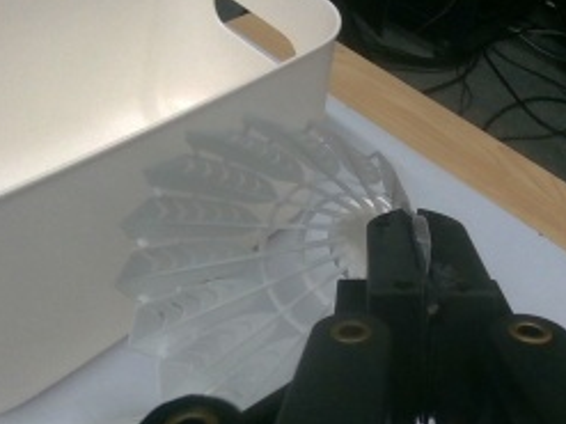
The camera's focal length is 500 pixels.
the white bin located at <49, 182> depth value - 0.19 m.
